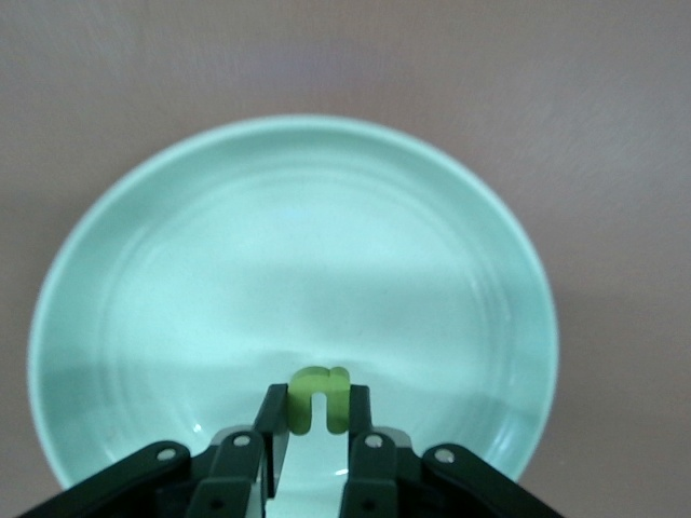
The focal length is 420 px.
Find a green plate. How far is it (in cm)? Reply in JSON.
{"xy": [290, 248], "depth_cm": 16.8}
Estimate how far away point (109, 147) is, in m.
0.157
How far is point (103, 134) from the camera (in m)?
0.156
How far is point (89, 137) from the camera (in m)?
0.155
